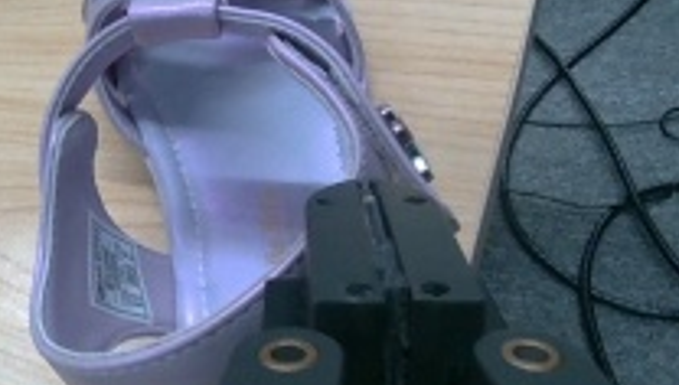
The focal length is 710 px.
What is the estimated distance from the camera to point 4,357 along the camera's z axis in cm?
16.9

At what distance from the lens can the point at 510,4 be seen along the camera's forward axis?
0.209 m

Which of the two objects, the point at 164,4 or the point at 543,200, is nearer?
the point at 164,4

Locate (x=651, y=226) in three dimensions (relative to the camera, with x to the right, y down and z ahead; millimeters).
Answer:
(363, 40, 846)

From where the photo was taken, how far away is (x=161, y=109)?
167 mm

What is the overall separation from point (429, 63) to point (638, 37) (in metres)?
0.919

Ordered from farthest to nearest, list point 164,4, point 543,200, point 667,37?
point 667,37 > point 543,200 > point 164,4

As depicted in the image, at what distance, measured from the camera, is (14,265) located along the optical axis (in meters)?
0.184

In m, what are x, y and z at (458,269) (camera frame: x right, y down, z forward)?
(0.014, 0.009, 0.085)

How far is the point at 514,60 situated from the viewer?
197 mm

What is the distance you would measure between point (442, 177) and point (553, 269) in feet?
2.352

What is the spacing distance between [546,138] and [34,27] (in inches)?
31.66

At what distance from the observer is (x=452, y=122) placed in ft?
0.616

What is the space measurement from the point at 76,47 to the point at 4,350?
0.108 meters

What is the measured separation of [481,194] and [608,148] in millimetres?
807

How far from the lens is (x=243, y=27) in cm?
13.1

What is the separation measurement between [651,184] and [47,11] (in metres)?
0.800

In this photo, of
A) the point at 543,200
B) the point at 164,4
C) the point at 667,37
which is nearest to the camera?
the point at 164,4

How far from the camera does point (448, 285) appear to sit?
0.266 feet

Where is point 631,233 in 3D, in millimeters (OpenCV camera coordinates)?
(344, 48, 854)

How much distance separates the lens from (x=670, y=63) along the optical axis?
978 mm

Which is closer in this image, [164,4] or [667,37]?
[164,4]
